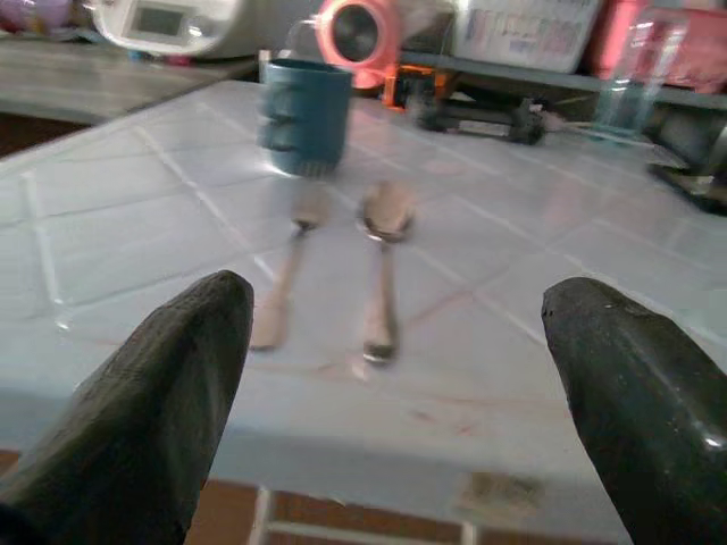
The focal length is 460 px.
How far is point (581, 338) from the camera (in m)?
0.09
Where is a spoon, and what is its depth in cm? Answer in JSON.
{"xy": [387, 207], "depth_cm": 34.2}
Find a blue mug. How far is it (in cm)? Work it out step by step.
Position in the image: (307, 97)
Opposite edges: (261, 113), (346, 122)
Apparent size = √((346 - 261)² + (122 - 113)²) = 85 px
Physical size ≈ 7.2 cm
Depth = focal length × physical size / apparent size = 460 × 7.2 / 85 = 39.0 cm
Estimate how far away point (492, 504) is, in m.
0.18
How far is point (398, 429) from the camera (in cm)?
18.5
